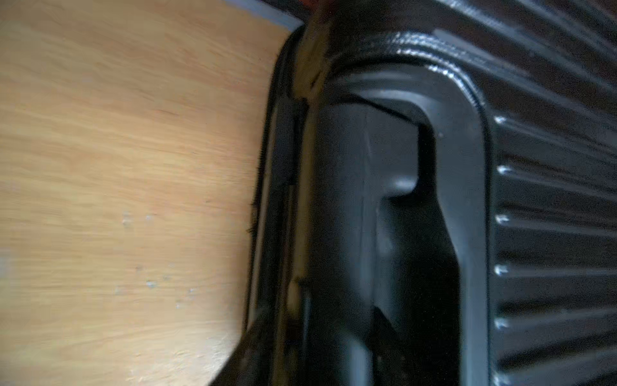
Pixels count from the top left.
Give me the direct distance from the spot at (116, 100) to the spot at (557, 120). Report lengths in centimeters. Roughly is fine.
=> 34
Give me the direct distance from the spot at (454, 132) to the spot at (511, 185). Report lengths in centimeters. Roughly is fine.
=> 4
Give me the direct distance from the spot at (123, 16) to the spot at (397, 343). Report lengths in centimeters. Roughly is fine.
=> 35
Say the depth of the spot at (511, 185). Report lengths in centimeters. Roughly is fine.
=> 10
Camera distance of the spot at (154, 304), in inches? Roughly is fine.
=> 8
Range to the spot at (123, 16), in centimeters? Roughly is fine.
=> 22
